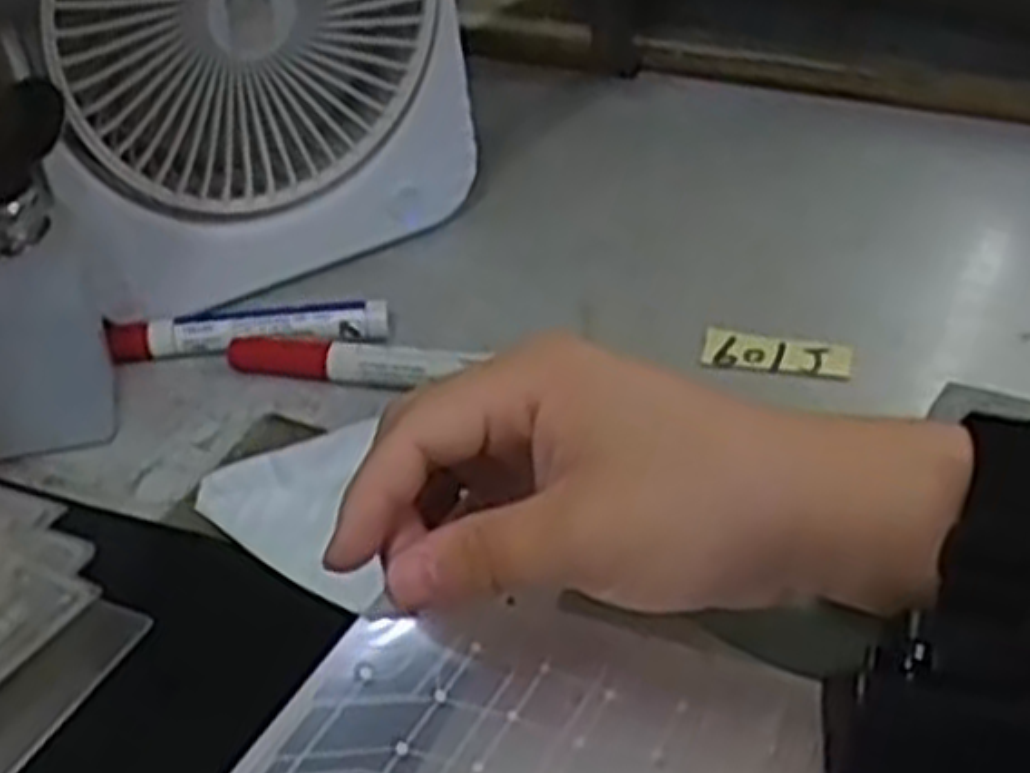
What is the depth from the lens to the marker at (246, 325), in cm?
56.5
